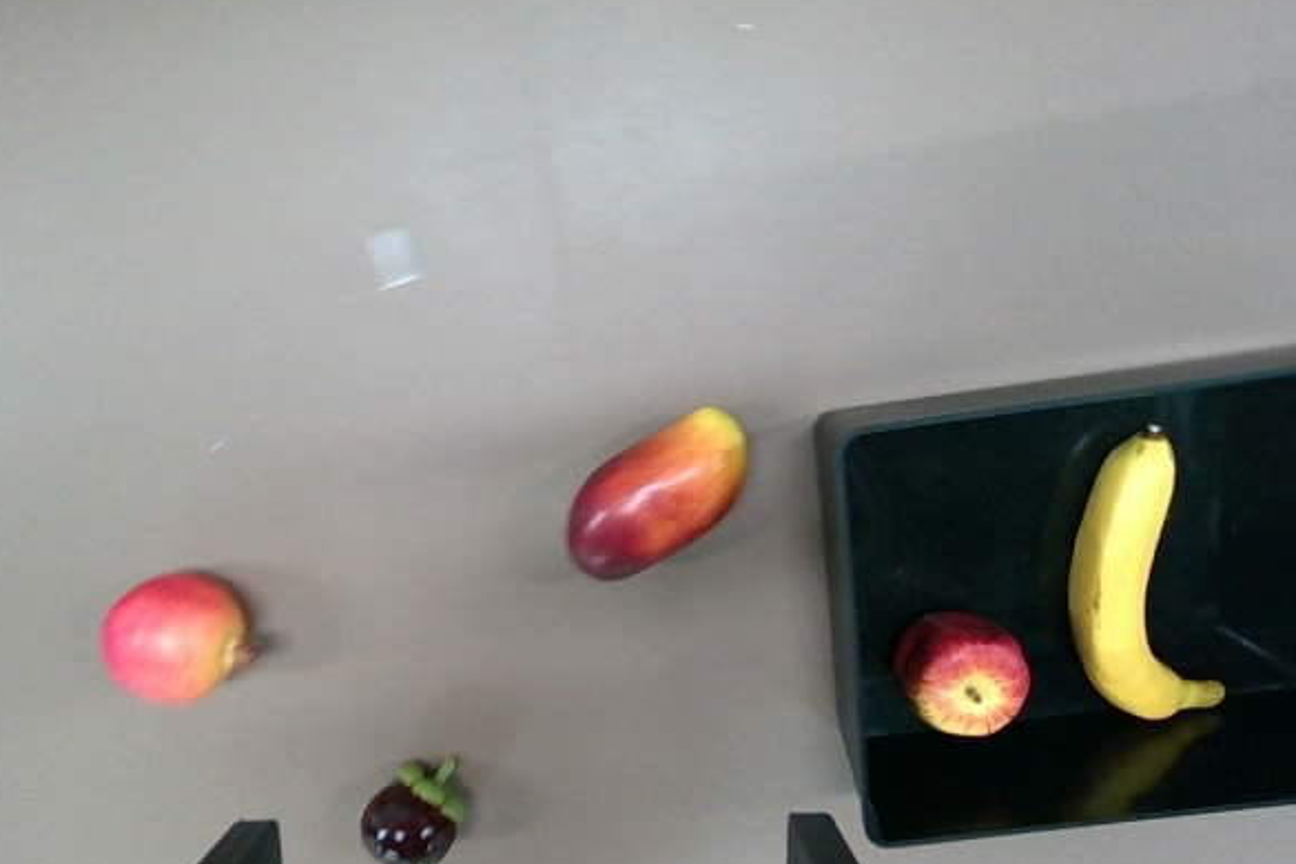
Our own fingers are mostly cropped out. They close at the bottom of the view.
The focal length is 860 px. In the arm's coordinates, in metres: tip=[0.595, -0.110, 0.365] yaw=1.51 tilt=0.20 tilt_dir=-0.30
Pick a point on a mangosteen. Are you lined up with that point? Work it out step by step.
Mangosteen: pixel (410, 814)
Spot straight below the gripper: (605, 444)
Error right in the image ≈ -0.123 m
Error up in the image ≈ -0.228 m
Image right, in the arm's axes = (cos(yaw), sin(yaw)) = (cos(1.51), sin(1.51)) = (0.061, 0.998)
Image up, in the arm's axes = (-sin(yaw), cos(yaw)) = (-0.998, 0.061)
Move = error right · image right + error up · image up = -0.123 · (0.061, 0.998) + (-0.228) · (-0.998, 0.061) = (0.220, -0.137) m
New position = tip + move = (0.595, -0.110) + (0.220, -0.137) = (0.815, -0.247) m
Distance to move = √(0.220² + (-0.137)²) = 0.259 m
Lined up (within 0.02 m)? 0.259 ≥ 0.02, so no
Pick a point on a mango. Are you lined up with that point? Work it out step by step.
Mango: pixel (654, 492)
Spot straight below the gripper: (605, 444)
Error right in the image ≈ 0.029 m
Error up in the image ≈ -0.016 m
Image right, in the arm's axes = (cos(yaw), sin(yaw)) = (cos(1.51), sin(1.51)) = (0.061, 0.998)
Image up, in the arm's axes = (-sin(yaw), cos(yaw)) = (-0.998, 0.061)
Move = error right · image right + error up · image up = 0.029 · (0.061, 0.998) + (-0.016) · (-0.998, 0.061) = (0.018, 0.028) m
New position = tip + move = (0.595, -0.110) + (0.018, 0.028) = (0.613, -0.082) m
Distance to move = √(0.018² + 0.028²) = 0.033 m
Lined up (within 0.02 m)? 0.033 ≥ 0.02, so no
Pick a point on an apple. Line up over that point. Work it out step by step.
Apple: pixel (962, 674)
Spot straight below the gripper: (605, 444)
Error right in the image ≈ 0.205 m
Error up in the image ≈ -0.123 m
Image right, in the arm's axes = (cos(yaw), sin(yaw)) = (cos(1.51), sin(1.51)) = (0.061, 0.998)
Image up, in the arm's axes = (-sin(yaw), cos(yaw)) = (-0.998, 0.061)
Move = error right · image right + error up · image up = 0.205 · (0.061, 0.998) + (-0.123) · (-0.998, 0.061) = (0.135, 0.197) m
New position = tip + move = (0.595, -0.110) + (0.135, 0.197) = (0.730, 0.087) m
Distance to move = √(0.135² + 0.197²) = 0.239 m
Lined up already (within 0.02 m)? 0.239 ≥ 0.02, so no
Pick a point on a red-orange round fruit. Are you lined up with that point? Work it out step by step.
Red-orange round fruit: pixel (173, 634)
Spot straight below the gripper: (605, 444)
Error right in the image ≈ -0.250 m
Error up in the image ≈ -0.097 m
Image right, in the arm's axes = (cos(yaw), sin(yaw)) = (cos(1.51), sin(1.51)) = (0.061, 0.998)
Image up, in the arm's axes = (-sin(yaw), cos(yaw)) = (-0.998, 0.061)
Move = error right · image right + error up · image up = -0.250 · (0.061, 0.998) + (-0.097) · (-0.998, 0.061) = (0.082, -0.255) m
New position = tip + move = (0.595, -0.110) + (0.082, -0.255) = (0.677, -0.365) m
Distance to move = √(0.082² + (-0.255)²) = 0.268 m
Lined up (within 0.02 m)? 0.268 ≥ 0.02, so no
